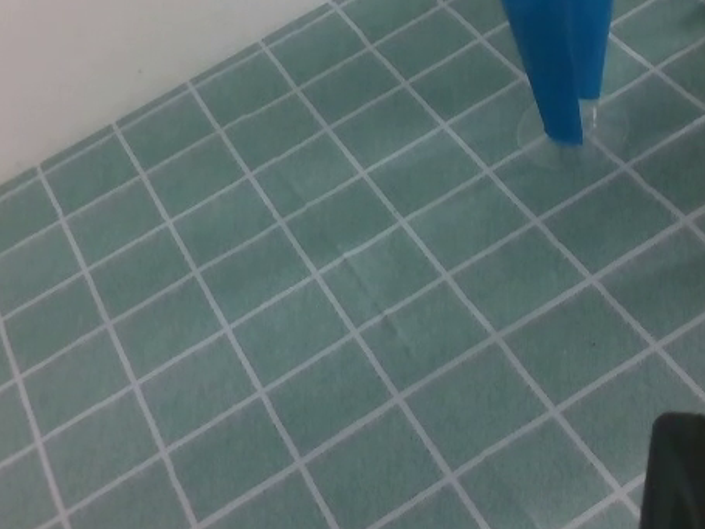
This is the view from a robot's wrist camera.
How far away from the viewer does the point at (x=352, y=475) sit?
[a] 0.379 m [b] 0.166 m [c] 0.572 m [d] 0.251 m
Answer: a
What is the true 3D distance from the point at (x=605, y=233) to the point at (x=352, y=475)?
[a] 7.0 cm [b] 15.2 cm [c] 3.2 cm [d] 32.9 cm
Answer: b
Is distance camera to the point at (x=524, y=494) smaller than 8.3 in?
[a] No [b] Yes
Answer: a
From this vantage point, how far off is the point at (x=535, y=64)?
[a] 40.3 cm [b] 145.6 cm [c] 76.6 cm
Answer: a
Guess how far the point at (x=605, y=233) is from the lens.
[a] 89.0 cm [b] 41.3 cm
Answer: b
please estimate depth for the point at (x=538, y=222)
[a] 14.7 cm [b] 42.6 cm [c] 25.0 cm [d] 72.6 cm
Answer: b
